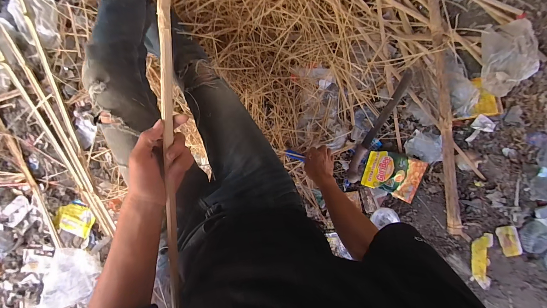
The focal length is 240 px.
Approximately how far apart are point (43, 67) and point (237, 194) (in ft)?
3.10

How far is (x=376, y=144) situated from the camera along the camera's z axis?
806 mm

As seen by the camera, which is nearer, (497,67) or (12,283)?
(497,67)

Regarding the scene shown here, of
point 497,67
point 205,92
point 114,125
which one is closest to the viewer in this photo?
point 114,125

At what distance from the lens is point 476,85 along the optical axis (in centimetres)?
73.1

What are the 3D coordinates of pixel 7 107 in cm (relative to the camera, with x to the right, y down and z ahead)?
(-98.7, -17.4, 87.7)

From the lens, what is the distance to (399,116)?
80.2 cm

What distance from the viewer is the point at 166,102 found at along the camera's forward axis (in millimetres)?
337

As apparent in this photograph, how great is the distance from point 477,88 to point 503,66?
0.277 feet

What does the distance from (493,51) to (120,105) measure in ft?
3.35

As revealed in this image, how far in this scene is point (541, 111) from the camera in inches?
28.80

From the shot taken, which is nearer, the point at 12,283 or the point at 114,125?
the point at 114,125

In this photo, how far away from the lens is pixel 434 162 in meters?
0.77

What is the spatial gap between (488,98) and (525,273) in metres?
0.56

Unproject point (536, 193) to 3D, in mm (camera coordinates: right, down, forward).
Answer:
(828, 124, 744)

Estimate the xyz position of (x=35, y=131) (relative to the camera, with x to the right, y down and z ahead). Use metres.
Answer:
(-0.894, -0.085, 0.887)

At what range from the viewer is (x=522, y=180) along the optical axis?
746 millimetres

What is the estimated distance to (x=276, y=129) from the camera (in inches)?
33.39

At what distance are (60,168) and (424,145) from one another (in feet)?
4.30

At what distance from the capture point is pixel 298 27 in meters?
0.81

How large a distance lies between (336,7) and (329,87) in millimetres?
259

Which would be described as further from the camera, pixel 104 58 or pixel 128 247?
pixel 104 58

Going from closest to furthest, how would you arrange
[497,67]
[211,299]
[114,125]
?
[211,299]
[114,125]
[497,67]
